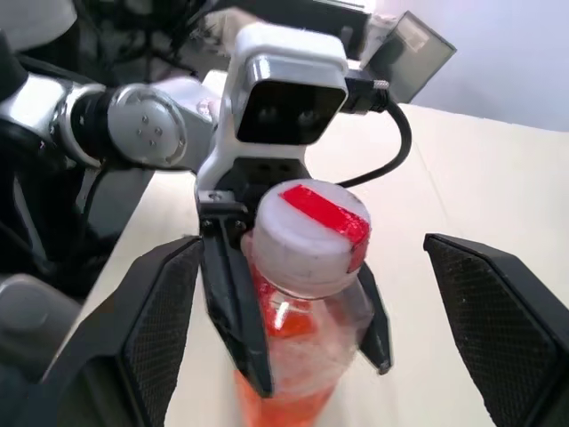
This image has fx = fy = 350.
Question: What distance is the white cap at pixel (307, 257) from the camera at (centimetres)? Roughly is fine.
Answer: Estimated at 10 centimetres.

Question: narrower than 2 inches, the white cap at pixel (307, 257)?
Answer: yes

